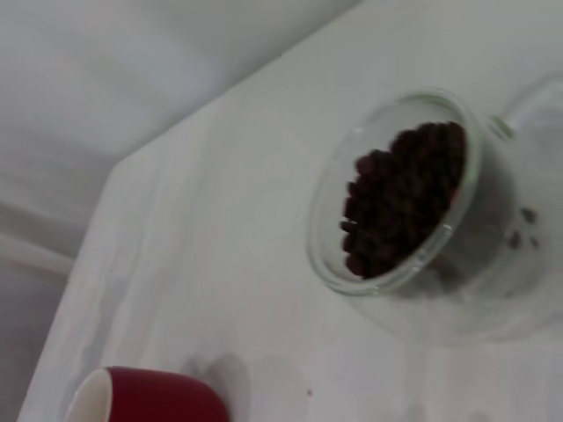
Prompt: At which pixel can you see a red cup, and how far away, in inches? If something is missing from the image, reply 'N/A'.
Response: column 145, row 397, 12.7 inches

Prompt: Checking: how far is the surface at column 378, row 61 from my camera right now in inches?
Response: 14.7

